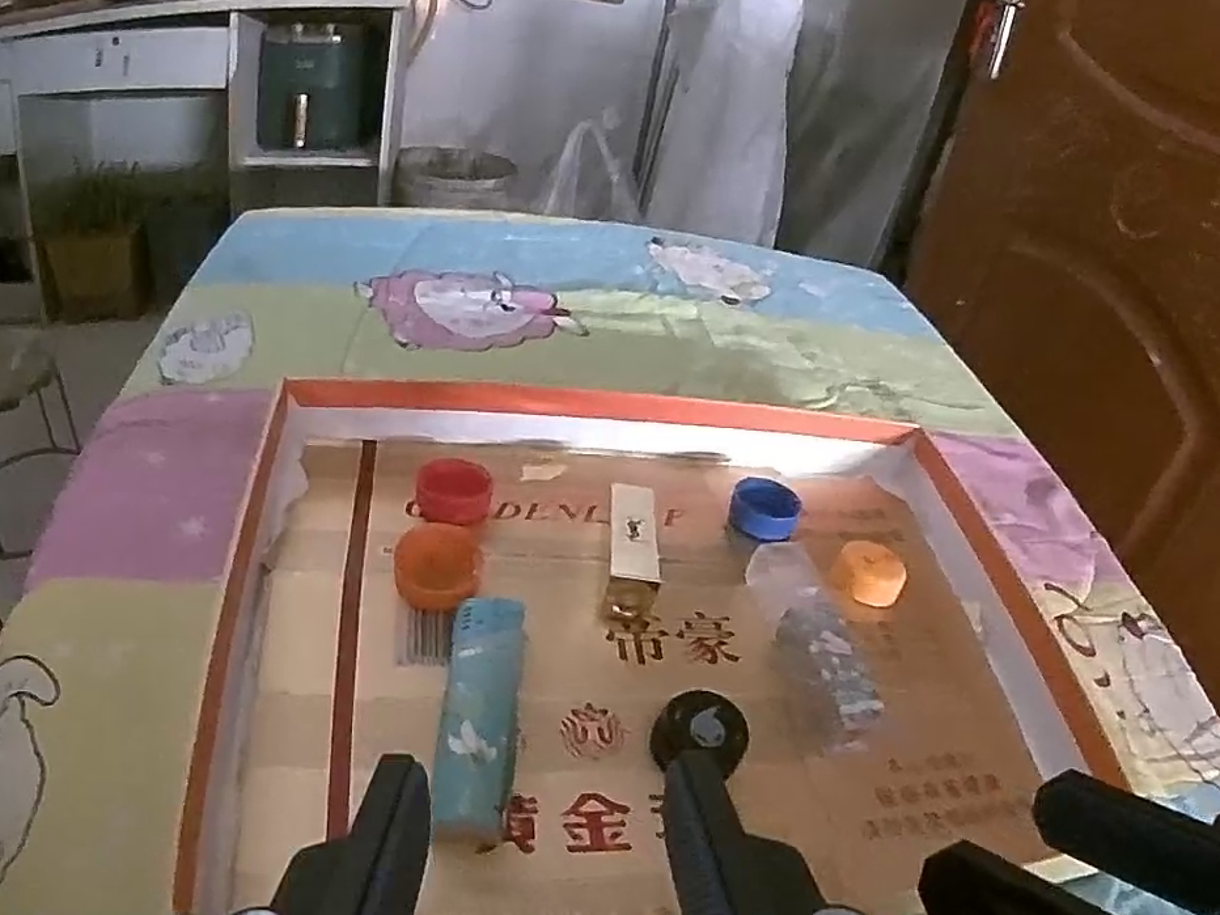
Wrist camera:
(1) Determine whether the orange cap at pixel (433, 559) is wider than 50 mm.
Solution: no
